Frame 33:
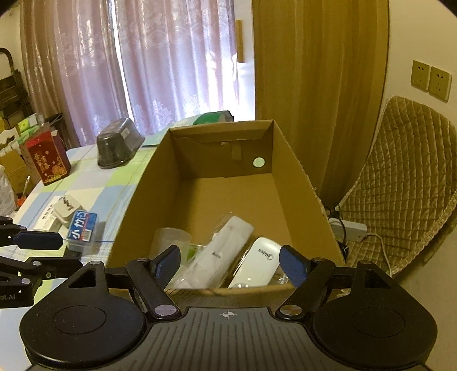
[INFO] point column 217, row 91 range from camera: 1.338 meters
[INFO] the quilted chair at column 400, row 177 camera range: 0.493 meters
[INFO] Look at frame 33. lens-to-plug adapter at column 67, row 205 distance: 0.377 meters
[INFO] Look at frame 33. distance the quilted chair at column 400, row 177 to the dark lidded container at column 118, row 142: 0.843 meters
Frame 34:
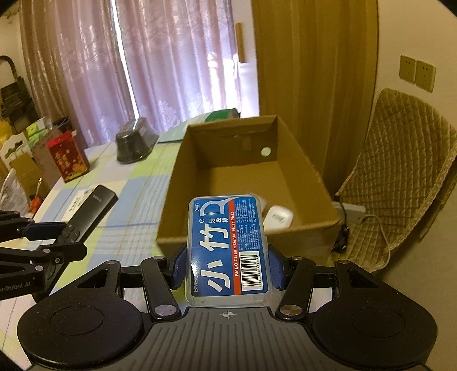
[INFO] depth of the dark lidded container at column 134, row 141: 0.609 meters
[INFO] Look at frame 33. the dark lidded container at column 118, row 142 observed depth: 0.542 meters
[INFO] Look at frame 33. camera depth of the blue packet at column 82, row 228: 0.329 meters
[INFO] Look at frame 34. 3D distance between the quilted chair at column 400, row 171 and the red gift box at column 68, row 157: 1.081 meters
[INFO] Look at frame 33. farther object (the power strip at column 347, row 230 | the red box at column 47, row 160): The power strip
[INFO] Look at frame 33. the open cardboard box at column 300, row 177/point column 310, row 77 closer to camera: The open cardboard box at column 300, row 177
